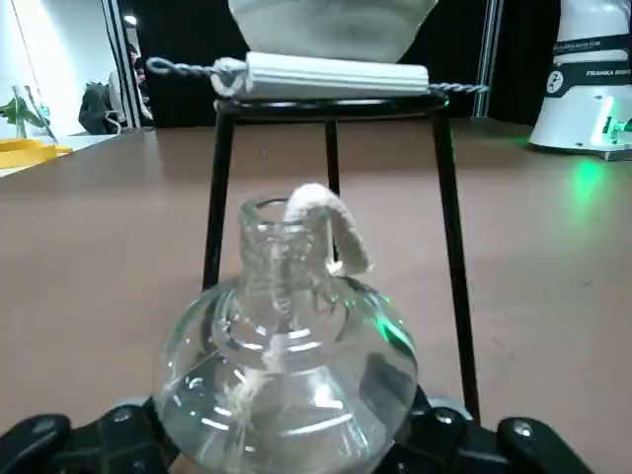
Compare point <433, 239> with point <319, 68>: which one is closer to the camera?
Answer:
point <319, 68>
Depth of point <71, 190> from the viewer?
Answer:
53.3cm
I'm trying to figure out if point <583, 369> or point <81, 281> is closer to the camera. Which?
Answer:
point <583, 369>
What distance separates point <180, 175> from the camera?
Answer:
59.6cm
Report the depth value at point <217, 39>.
Answer:
114.8cm
